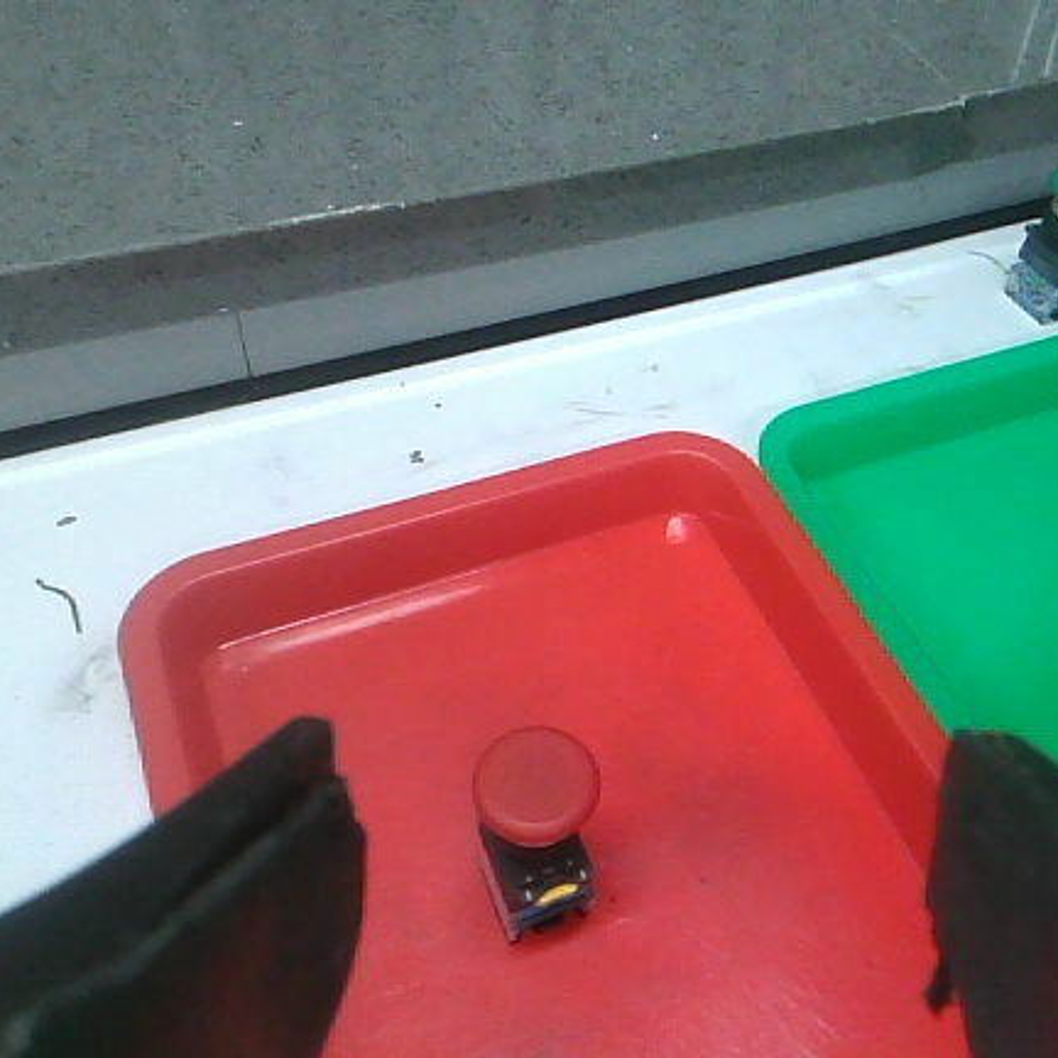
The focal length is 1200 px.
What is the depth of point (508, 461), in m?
0.551
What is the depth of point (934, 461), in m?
0.569
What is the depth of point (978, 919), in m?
0.104
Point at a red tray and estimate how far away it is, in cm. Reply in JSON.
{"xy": [630, 598], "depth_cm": 50.0}
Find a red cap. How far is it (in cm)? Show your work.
Position in the image: (540, 777)
Endpoints: (476, 787), (598, 787)
Size in the image = 598 − 476 = 122 px
Actual size ≈ 3.6 cm
Depth = focal length × actual size ÷ size in the image = 1200 × 3.6 ÷ 122 = 35.4 cm
